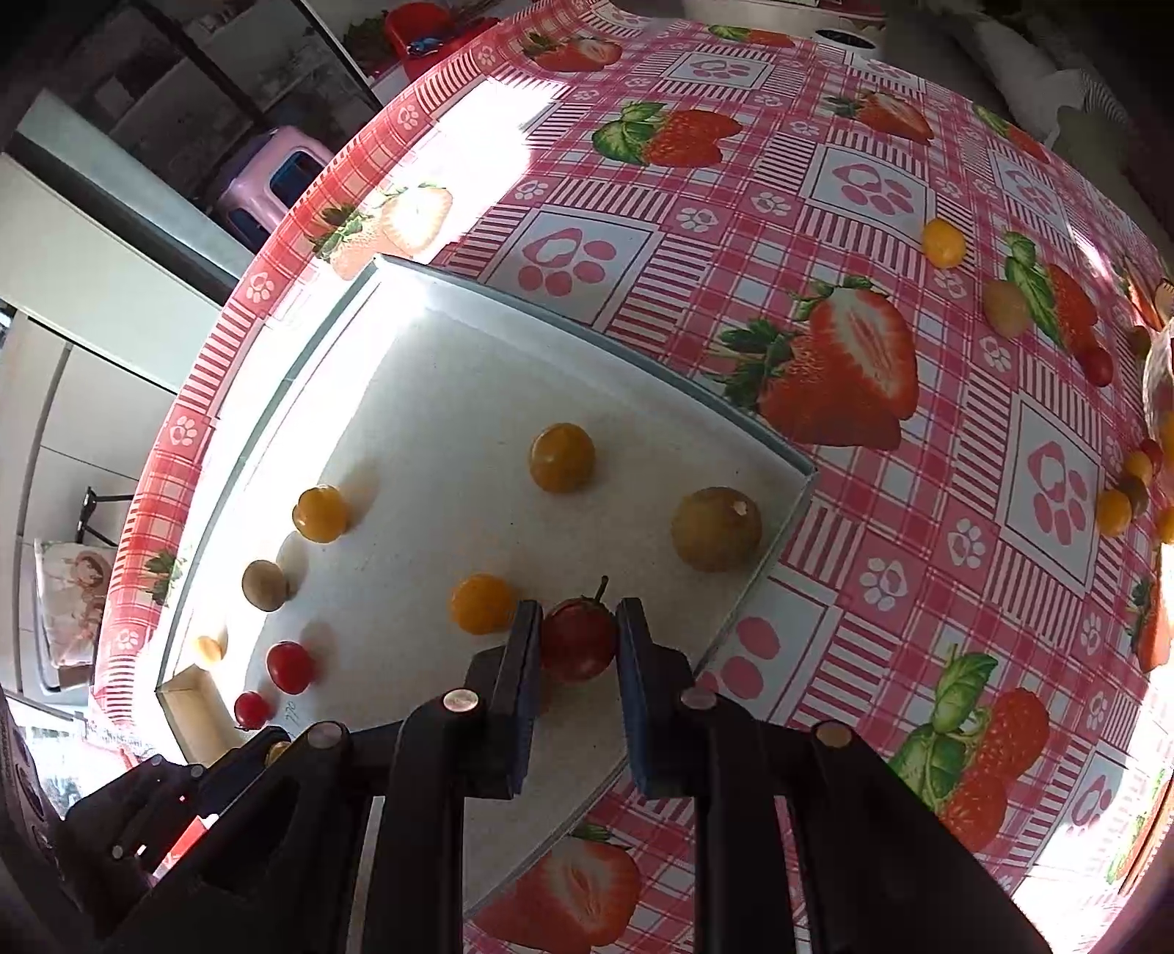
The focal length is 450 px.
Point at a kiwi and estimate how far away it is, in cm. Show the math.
Pixel: (715, 521)
Edges: (671, 529), (761, 529)
Span in pixels = 761 - 671 = 90 px
Real span ≈ 2.6 cm
Depth = focal length * real span / span in pixels = 450 * 2.6 / 90 = 13.0 cm
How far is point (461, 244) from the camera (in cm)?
21.0
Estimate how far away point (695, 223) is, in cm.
17.5
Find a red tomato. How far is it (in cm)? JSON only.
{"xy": [287, 660], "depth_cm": 15.6}
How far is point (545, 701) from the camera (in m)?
0.144
